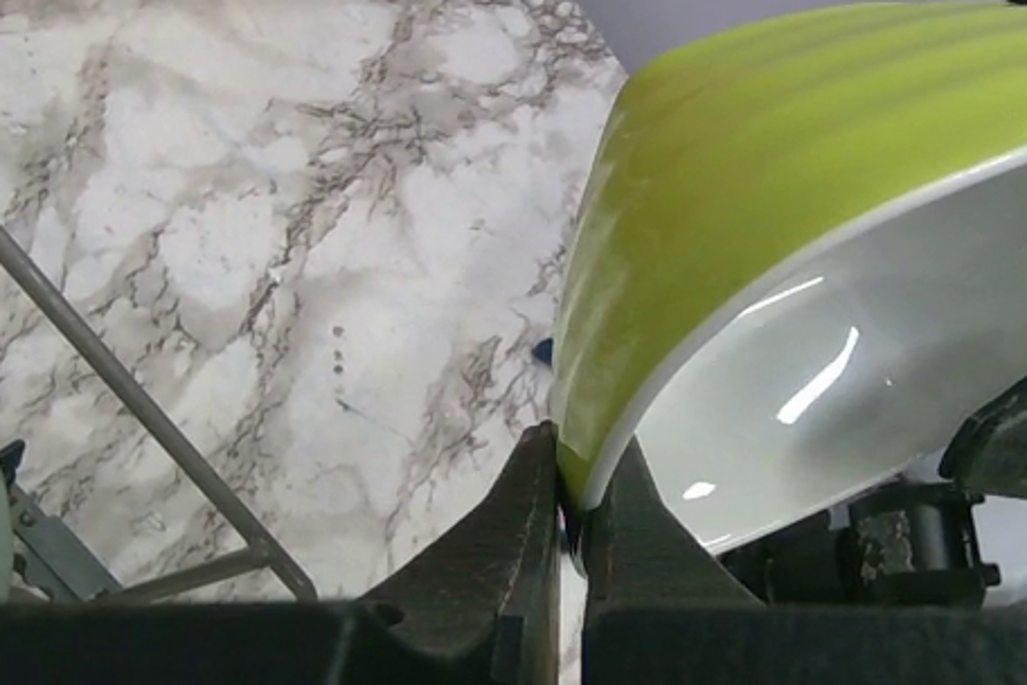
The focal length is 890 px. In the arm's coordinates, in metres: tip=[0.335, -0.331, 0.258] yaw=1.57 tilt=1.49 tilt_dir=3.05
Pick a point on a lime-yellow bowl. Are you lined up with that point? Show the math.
Lime-yellow bowl: at (861, 212)
Spot straight below the gripper: (72, 666)
Gap right in the picture: about -0.031 m (measured parallel to the ground, though from here the point appears right of the landing spot)
Gap up in the picture: about -0.009 m (measured parallel to the ground, though from here the point appears above the landing spot)
Picture right, in the arm's axes = (cos(yaw), sin(yaw)) = (cos(1.57), sin(1.57)) = (0.001, 1.000)
Picture up, in the arm's axes = (-sin(yaw), cos(yaw)) = (-1.000, 0.001)
Move = gap right * picture right + gap up * picture up = -0.031 * (0.001, 1.000) + (-0.009) * (-1.000, 0.001) = (0.009, -0.031) m
Goal = tip + move = (0.335, -0.331) + (0.009, -0.031) = (0.344, -0.362) m
Distance to move = sqrt(0.009^2 + (-0.031)^2) = 0.032 m
Lined up (within 0.02 m)? 0.032 >= 0.02, so no
